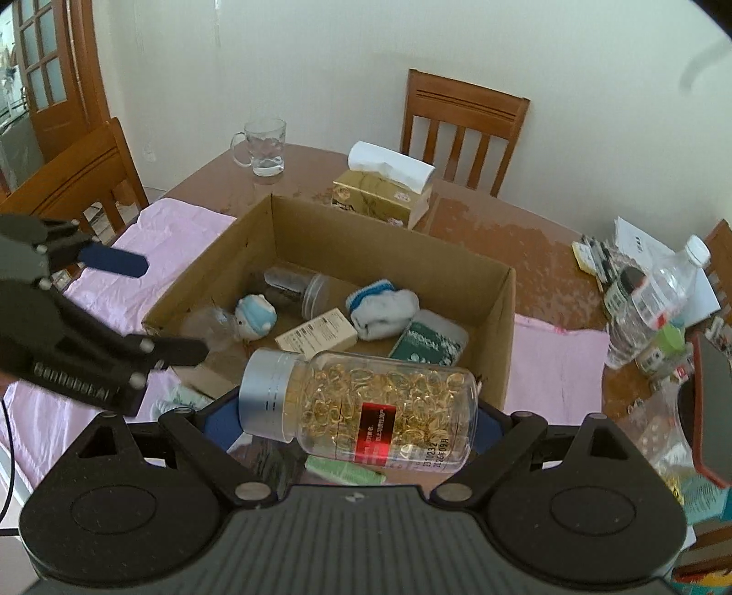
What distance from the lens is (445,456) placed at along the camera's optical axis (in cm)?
10.3

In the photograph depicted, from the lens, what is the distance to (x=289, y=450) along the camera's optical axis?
0.844 feet

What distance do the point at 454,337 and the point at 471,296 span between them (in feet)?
0.190

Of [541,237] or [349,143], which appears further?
[349,143]

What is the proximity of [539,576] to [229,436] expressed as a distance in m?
0.104

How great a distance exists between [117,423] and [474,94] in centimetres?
110.7

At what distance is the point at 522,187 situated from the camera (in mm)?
1010

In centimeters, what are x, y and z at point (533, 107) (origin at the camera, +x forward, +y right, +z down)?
(79.6, 55.0, -63.7)

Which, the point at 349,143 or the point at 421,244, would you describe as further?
the point at 349,143

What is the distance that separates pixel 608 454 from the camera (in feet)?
0.216

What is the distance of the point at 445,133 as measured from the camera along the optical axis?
3.129 feet

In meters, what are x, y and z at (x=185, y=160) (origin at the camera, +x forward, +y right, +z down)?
(1.448, -0.858, -0.783)

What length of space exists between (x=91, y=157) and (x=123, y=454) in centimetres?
80.1

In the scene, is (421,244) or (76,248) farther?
(421,244)

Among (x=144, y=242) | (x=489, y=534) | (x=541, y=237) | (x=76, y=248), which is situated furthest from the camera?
(x=541, y=237)

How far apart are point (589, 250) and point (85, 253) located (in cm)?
71.7

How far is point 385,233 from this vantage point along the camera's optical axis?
13.75 inches

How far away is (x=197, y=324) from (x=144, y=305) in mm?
177

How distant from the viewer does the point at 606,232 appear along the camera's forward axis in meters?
0.964

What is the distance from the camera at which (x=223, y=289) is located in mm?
346

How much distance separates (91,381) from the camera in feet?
0.338

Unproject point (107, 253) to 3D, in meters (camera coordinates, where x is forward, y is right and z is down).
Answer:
(0.188, -0.171, -0.042)

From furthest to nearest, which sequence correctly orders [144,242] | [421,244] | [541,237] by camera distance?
[541,237]
[144,242]
[421,244]
